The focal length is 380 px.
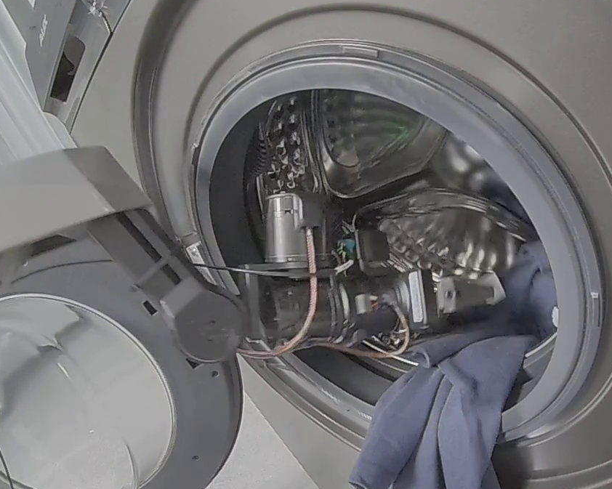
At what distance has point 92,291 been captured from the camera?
36.1 centimetres

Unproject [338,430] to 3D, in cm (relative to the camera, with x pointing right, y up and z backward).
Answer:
(4.0, -22.2, -41.6)

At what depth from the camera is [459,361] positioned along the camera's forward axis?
28.8 centimetres

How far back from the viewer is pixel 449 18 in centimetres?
14.8

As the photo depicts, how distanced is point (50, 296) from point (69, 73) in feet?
0.757

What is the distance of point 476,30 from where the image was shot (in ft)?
0.473

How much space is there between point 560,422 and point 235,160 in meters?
0.313

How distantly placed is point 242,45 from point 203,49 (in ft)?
0.113

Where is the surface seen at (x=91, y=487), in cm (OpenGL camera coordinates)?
(-30.2, -32.0, -40.1)

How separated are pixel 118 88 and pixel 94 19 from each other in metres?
0.061

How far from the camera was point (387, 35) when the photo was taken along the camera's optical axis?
0.169 meters

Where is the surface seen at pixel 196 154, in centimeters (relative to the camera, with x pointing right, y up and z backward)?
(-8.4, 7.2, -29.3)

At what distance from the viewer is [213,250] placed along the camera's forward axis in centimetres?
36.3

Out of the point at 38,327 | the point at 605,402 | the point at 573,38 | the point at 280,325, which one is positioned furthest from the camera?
the point at 38,327

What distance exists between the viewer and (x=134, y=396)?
389 mm

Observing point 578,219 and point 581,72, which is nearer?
point 581,72

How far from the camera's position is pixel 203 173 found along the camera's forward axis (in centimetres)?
30.2

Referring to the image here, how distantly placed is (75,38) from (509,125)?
34.0 centimetres

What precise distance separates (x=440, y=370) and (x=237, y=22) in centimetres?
28.9

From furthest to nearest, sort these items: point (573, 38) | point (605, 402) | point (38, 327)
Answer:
point (38, 327) > point (605, 402) > point (573, 38)

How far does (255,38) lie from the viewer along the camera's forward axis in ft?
0.697

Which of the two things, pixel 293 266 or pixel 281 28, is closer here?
pixel 281 28

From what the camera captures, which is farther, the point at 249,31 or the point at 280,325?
the point at 280,325
